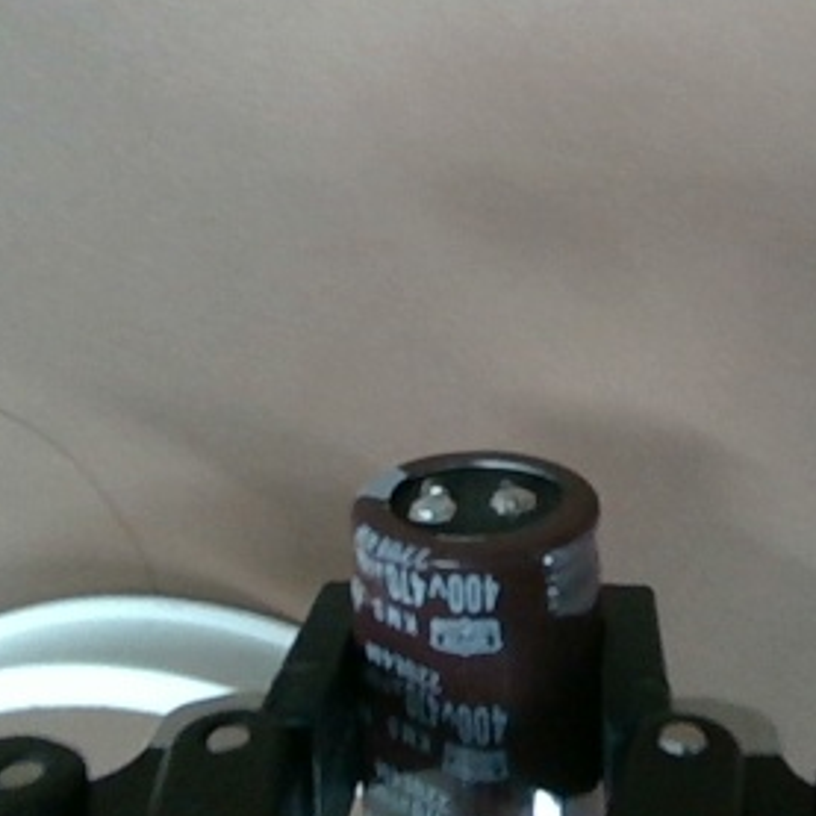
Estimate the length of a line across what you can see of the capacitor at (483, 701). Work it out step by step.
Real span ≈ 2.8 cm
Edges: (362, 704), (601, 699)
Span in pixels = √((601 − 362)² + (704 − 699)²) = 239 px
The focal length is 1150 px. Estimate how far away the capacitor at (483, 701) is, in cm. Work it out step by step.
Distance from the camera = focal length × real span ÷ span in pixels = 1150 × 2.8 ÷ 239 = 13.5 cm
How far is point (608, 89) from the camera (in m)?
0.181
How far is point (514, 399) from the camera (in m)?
0.194
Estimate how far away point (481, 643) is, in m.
0.124
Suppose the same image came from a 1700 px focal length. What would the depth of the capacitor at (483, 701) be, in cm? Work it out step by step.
Distance from the camera = focal length × real span ÷ span in pixels = 1700 × 2.8 ÷ 239 = 19.9 cm
